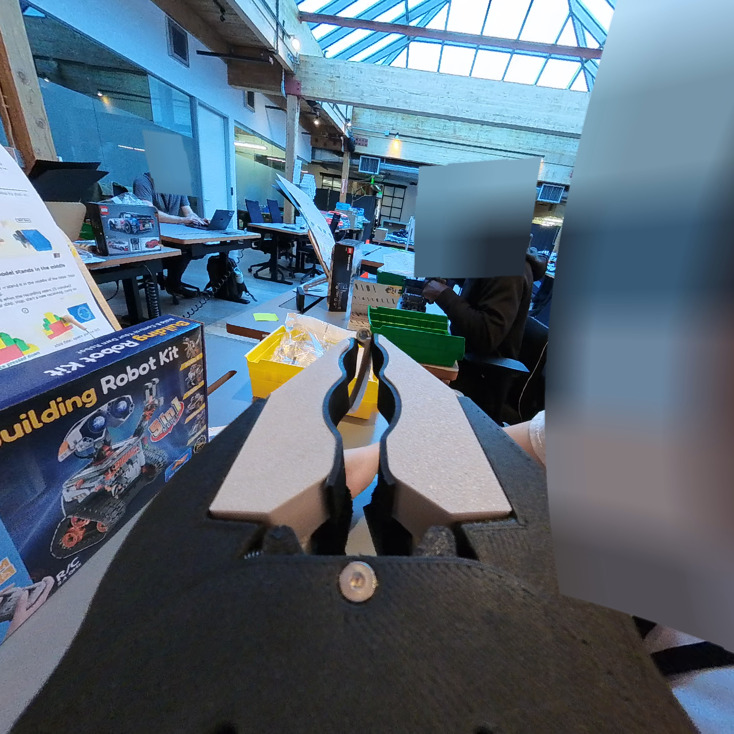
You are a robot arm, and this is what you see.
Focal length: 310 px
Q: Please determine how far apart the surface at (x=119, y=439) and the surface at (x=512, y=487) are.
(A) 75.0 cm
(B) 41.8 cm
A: (B) 41.8 cm
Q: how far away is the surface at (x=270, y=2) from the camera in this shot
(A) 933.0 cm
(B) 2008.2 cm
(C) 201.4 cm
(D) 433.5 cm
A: (D) 433.5 cm
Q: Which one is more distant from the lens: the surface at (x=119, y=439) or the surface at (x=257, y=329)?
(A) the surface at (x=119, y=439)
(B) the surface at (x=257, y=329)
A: (B) the surface at (x=257, y=329)
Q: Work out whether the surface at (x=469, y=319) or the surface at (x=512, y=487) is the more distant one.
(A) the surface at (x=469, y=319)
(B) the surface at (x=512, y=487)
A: (A) the surface at (x=469, y=319)
